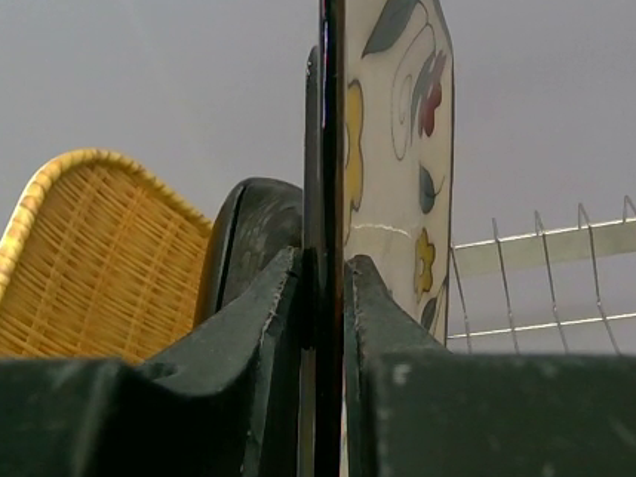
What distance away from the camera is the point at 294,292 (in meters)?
0.117

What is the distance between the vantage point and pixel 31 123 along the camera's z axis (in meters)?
0.507

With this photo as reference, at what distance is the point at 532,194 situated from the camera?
49.0 centimetres

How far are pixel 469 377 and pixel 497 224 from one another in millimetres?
503

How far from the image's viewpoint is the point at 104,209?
0.345 m

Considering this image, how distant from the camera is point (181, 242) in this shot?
39.3 cm

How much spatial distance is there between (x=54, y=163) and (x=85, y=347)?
0.100 meters

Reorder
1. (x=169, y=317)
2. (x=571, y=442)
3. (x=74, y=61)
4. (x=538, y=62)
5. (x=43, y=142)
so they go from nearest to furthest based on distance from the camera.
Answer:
1. (x=571, y=442)
2. (x=169, y=317)
3. (x=538, y=62)
4. (x=74, y=61)
5. (x=43, y=142)

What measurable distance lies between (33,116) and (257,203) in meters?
0.353

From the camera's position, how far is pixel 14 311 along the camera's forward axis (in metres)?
0.281

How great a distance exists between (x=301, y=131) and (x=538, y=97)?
0.631 ft

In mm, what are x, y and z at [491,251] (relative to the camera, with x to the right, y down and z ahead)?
(123, 9, 409)

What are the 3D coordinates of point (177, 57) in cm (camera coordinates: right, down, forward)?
(-11.1, -14.4, 45.7)

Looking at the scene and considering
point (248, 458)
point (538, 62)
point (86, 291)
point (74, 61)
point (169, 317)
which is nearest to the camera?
point (248, 458)

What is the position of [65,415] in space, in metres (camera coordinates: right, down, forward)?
(-0.015, 0.010, 0.035)

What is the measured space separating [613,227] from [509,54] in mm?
147

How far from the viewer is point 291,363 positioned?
0.114 meters

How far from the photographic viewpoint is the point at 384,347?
0.278 feet

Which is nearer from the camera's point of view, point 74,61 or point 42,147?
point 74,61

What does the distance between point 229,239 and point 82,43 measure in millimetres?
313

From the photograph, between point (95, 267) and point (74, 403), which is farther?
point (95, 267)

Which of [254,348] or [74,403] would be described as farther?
[254,348]

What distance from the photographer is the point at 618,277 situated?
1.749 feet
